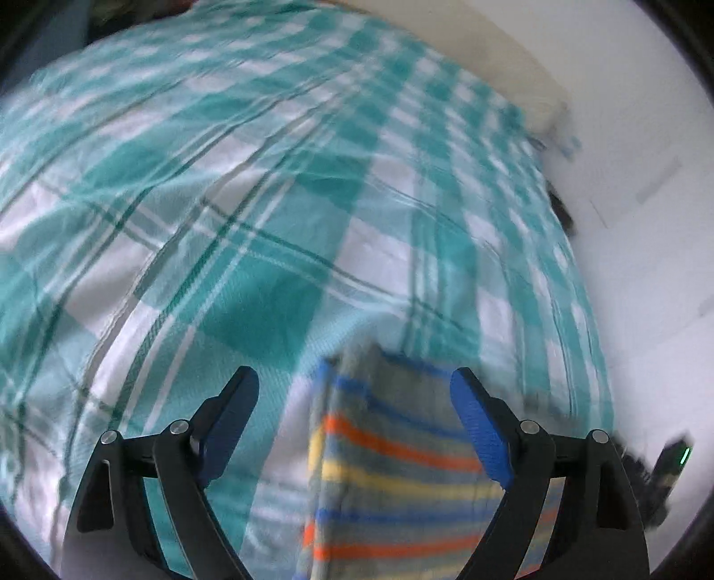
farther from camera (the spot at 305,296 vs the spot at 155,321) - The spot at 305,296
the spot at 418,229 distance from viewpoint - 312 millimeters
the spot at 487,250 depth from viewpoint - 374 millimeters
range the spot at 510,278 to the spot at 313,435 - 362 millimeters
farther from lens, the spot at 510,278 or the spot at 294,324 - The spot at 510,278
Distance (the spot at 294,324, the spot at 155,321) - 94 millimeters
